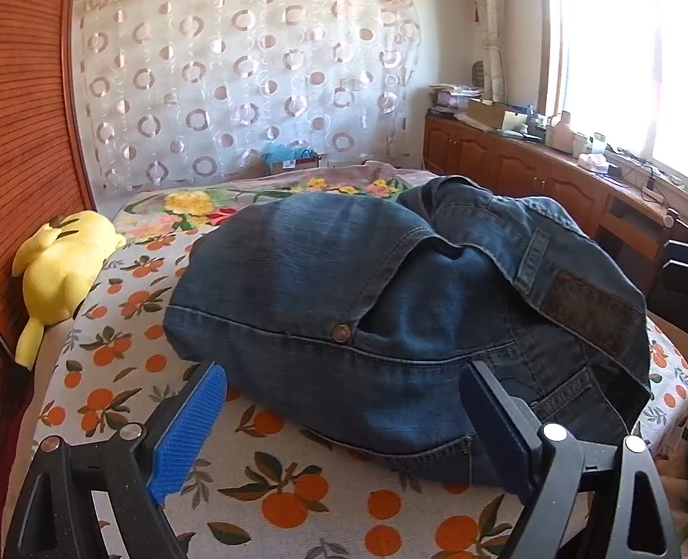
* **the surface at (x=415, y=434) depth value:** 15.4cm
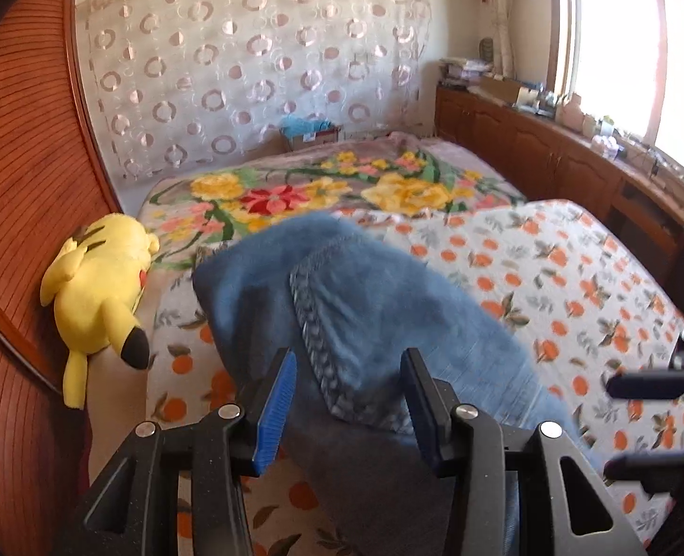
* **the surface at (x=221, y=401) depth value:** 20.0cm
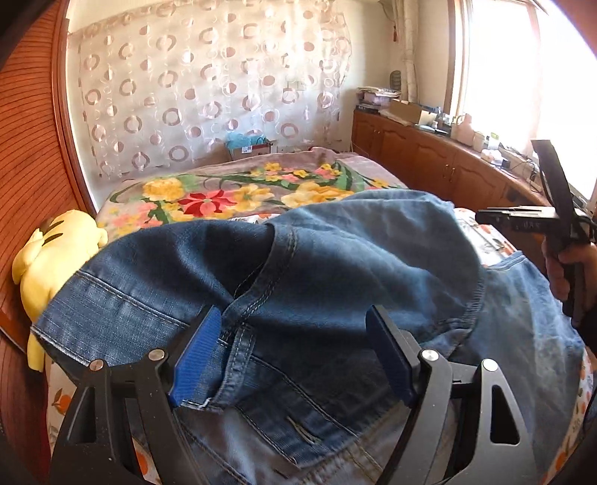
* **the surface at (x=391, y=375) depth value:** 7.3cm
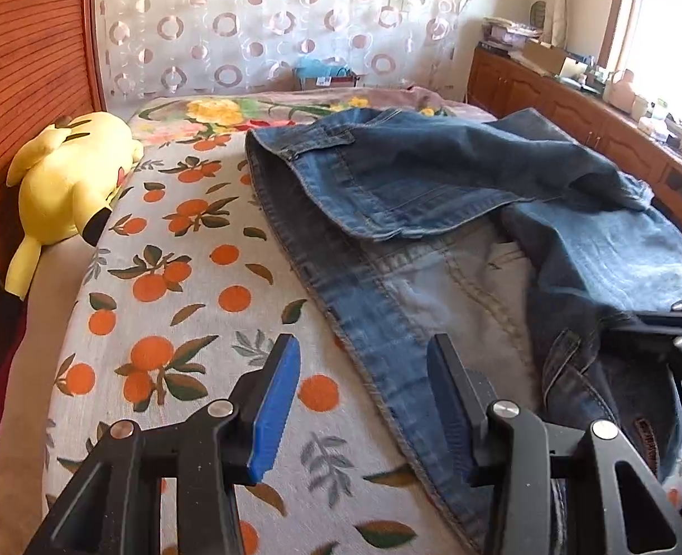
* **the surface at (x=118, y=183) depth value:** 56.8cm
